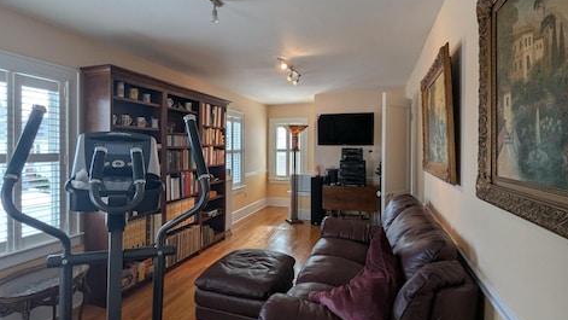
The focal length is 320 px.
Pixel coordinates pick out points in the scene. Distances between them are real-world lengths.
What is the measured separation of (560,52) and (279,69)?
3.39 meters

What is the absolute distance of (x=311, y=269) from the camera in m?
2.55

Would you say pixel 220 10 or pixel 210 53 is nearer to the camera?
pixel 220 10

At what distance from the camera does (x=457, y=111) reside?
1.96 metres

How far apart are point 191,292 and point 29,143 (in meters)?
2.40

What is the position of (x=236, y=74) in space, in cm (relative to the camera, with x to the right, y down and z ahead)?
(-66, -117, 427)

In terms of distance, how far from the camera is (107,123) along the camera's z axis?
2.66 metres

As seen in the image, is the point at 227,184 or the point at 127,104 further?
the point at 227,184

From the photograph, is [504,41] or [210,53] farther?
[210,53]

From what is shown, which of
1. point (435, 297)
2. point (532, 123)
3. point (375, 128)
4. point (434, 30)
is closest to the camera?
point (532, 123)

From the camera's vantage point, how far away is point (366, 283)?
5.43ft

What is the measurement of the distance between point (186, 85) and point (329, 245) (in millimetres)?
2806

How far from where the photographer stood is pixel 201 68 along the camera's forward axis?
12.9 feet

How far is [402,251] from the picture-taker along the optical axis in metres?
2.05

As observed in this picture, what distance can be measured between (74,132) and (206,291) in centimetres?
179

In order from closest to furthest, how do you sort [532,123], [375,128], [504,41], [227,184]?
[532,123] → [504,41] → [227,184] → [375,128]

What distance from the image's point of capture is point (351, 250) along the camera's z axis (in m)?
3.07

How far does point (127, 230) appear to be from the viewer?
9.52 feet

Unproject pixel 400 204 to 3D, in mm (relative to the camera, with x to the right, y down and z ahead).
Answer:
(1064, 408, 3160)

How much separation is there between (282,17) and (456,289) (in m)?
2.04

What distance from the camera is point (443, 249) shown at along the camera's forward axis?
5.70 feet

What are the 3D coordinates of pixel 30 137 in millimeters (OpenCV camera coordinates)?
(-941, -85, 1089)

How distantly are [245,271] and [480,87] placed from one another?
78.5 inches
